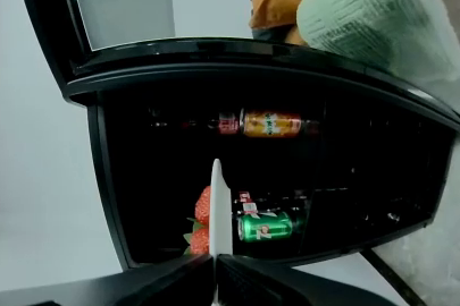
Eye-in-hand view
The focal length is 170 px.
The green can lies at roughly 0.346 m from the camera.
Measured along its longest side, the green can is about 0.117 m.
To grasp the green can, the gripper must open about 0.058 m.
